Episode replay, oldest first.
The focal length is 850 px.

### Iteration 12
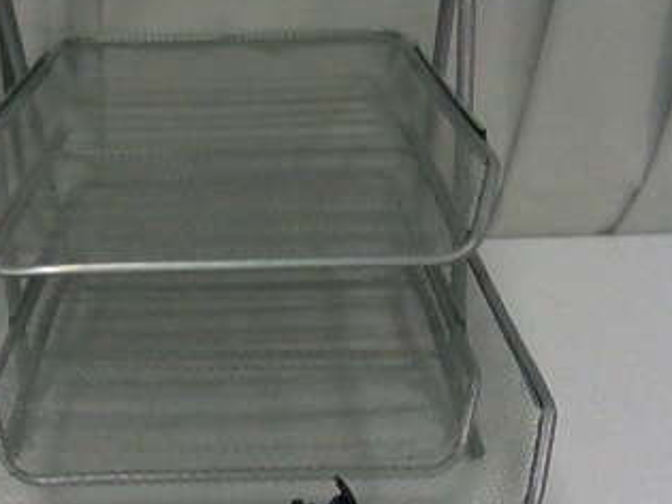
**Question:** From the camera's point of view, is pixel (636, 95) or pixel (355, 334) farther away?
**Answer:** That's pixel (636, 95).

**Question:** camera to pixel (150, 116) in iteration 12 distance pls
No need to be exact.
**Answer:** I'd estimate 68 cm.

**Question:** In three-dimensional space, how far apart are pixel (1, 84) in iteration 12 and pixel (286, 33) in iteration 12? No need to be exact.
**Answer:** I'd say 22 cm.


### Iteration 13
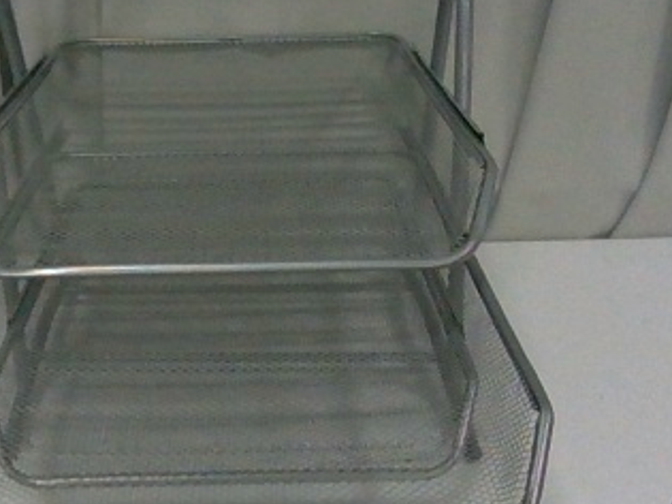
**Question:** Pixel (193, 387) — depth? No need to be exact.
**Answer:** Maybe 56 cm.

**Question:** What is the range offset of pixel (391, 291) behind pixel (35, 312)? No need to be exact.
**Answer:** It's 13 cm farther away.

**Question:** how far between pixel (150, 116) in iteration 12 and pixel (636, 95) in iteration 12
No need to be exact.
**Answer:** Roughly 39 cm.

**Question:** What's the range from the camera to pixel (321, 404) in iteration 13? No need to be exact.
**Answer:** Roughly 56 cm.

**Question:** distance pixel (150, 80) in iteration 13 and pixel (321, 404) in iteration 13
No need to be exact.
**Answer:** That's roughly 30 cm.

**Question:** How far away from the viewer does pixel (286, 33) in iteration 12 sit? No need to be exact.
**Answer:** 67 cm or so.

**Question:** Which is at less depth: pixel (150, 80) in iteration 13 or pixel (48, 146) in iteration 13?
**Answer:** Pixel (48, 146) in iteration 13 is closest.

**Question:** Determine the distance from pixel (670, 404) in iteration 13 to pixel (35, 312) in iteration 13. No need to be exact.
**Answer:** My estimate is 43 cm.

